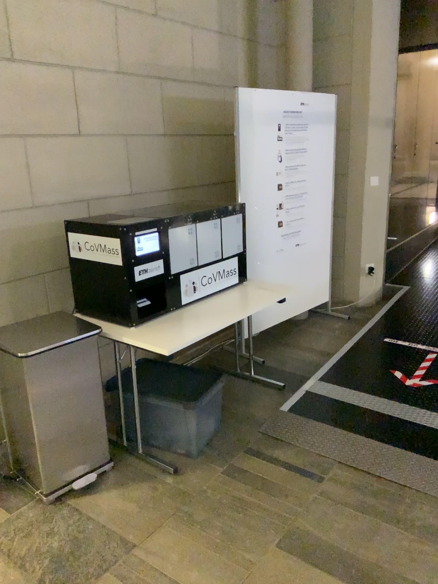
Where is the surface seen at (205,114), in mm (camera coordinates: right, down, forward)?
(-104, -1401, 3967)

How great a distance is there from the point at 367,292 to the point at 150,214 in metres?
2.40

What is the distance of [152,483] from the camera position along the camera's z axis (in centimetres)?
235

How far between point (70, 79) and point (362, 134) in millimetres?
2562

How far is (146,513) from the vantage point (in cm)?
215

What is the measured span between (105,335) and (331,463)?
130cm

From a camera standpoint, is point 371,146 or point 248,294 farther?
point 371,146

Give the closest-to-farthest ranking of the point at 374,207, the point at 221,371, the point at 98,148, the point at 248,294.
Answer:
the point at 248,294
the point at 98,148
the point at 221,371
the point at 374,207

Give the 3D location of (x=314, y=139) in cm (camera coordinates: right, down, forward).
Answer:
(80, -121, 401)

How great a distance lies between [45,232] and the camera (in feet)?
9.47

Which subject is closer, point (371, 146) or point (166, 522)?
point (166, 522)

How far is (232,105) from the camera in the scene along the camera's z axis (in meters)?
4.17

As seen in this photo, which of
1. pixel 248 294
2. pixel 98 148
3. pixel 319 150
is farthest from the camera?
pixel 319 150

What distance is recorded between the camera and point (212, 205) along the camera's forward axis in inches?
154

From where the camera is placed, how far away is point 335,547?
1.94 m

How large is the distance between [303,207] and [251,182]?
0.70m

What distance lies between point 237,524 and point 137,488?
0.54 metres

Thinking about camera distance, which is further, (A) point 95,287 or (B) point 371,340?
(B) point 371,340

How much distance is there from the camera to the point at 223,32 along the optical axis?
13.1ft

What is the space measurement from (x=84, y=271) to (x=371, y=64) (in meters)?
3.14

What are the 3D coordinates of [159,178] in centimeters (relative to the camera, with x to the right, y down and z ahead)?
(-44, -80, 363)

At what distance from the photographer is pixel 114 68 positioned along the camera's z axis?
3137 millimetres

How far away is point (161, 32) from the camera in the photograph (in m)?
3.44
